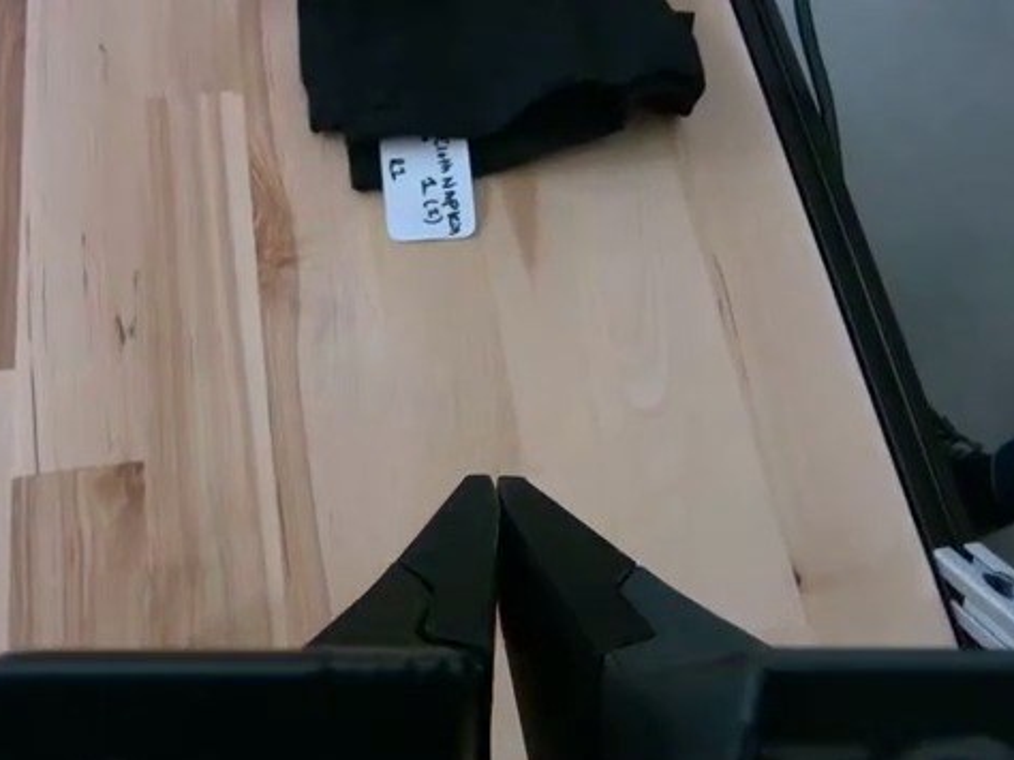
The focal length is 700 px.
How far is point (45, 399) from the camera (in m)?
0.242
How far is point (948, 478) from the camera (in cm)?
25.5
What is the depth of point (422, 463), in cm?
24.5
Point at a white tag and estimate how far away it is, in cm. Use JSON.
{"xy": [428, 191], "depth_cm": 27.5}
